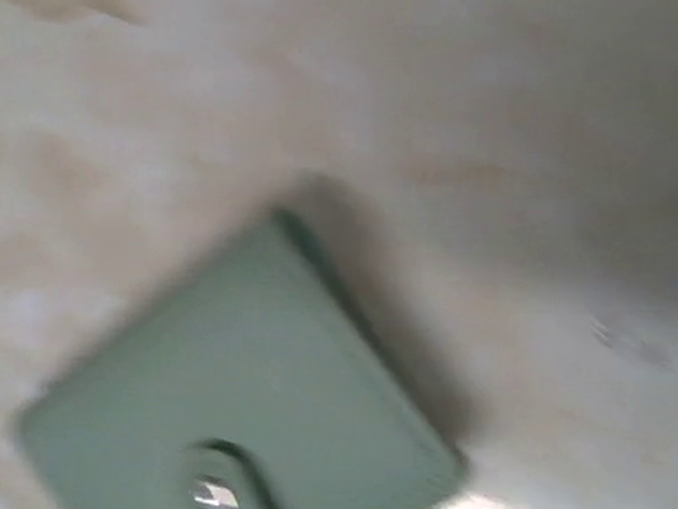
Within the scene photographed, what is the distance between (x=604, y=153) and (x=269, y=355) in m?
0.082

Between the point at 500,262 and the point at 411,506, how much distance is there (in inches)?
2.23

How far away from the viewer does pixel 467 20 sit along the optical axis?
0.151m

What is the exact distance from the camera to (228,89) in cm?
17.1

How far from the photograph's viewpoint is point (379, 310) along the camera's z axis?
16.4cm

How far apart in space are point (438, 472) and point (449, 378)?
0.022 metres

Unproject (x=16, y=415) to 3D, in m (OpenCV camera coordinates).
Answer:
(-0.100, 0.050, 0.207)

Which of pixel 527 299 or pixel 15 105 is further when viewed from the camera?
pixel 15 105

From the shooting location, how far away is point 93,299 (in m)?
0.192

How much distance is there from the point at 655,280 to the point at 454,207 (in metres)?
0.042

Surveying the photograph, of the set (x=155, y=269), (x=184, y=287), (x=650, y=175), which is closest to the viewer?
(x=650, y=175)

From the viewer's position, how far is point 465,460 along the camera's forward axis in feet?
0.528

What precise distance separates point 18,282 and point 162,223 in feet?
0.181

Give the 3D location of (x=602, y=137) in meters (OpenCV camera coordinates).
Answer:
(0.052, -0.023, 0.145)

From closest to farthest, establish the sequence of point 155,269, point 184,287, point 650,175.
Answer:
point 650,175 < point 184,287 < point 155,269

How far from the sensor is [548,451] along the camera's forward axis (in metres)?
0.155

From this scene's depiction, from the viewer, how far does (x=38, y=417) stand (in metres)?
0.184

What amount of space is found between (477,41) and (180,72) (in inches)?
2.86

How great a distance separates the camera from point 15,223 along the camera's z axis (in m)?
0.199

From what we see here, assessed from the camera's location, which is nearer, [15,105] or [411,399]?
[411,399]

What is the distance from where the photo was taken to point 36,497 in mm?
208

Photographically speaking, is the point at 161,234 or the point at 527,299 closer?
the point at 527,299

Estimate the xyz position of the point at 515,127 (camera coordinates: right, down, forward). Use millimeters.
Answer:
(36, -26, 150)
